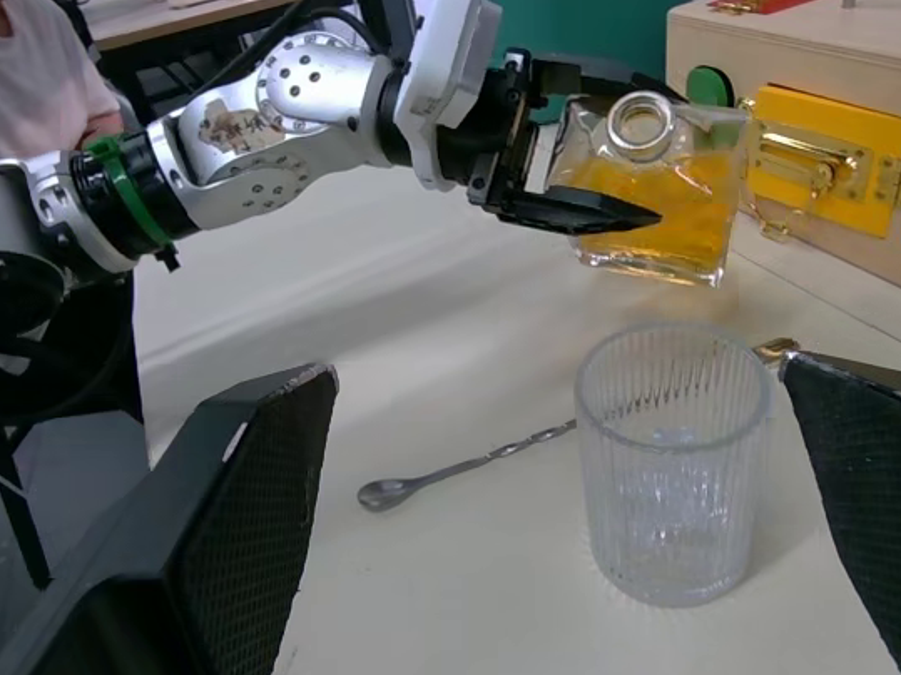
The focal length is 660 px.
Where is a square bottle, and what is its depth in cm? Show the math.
Position in the image: (656, 187)
Edges: (550, 164), (737, 201)
Size in pixels = sqrt((737 - 550)^2 + (201 - 164)^2) = 191 px
Physical size: about 9.3 cm
Distance from the camera = focal length * physical size / size in pixels = 660 * 9.3 / 191 = 32.1 cm
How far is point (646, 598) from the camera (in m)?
0.263
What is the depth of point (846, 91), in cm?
37.6
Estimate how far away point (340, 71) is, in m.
0.313
